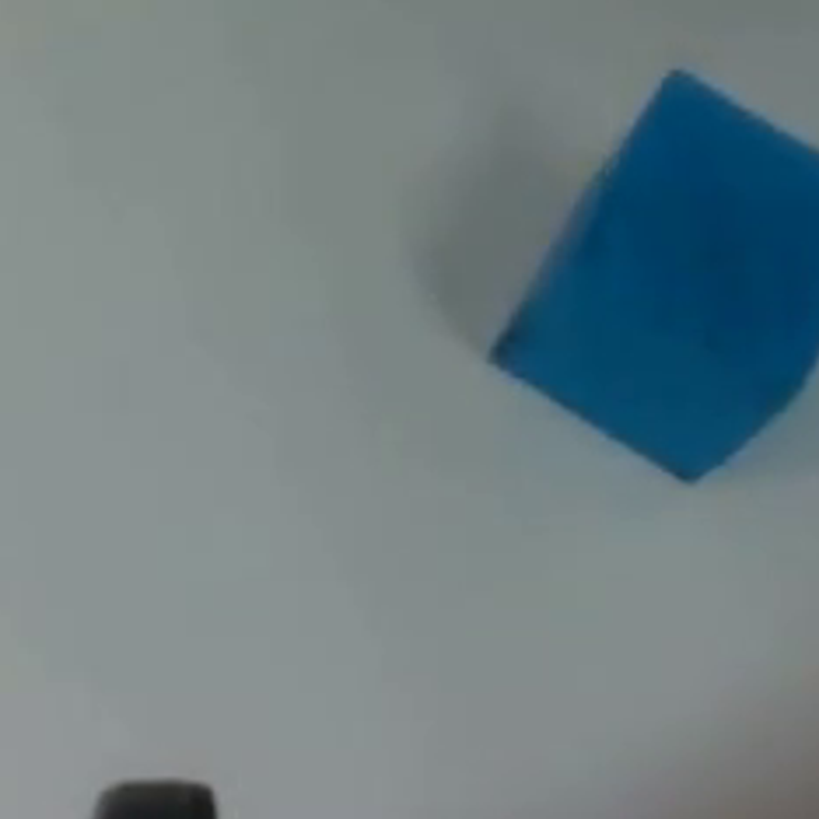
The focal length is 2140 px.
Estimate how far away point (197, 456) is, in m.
0.416
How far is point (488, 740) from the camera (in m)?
0.404
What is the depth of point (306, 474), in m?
0.418
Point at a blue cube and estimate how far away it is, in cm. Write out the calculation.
Position in the image: (677, 316)
Opposite edges: (606, 432), (788, 137)
Size in pixels = sqrt((788 - 606)^2 + (432 - 137)^2) = 347 px
Actual size ≈ 6.8 cm
Depth = focal length * actual size / size in pixels = 2140 * 6.8 / 347 = 41.9 cm
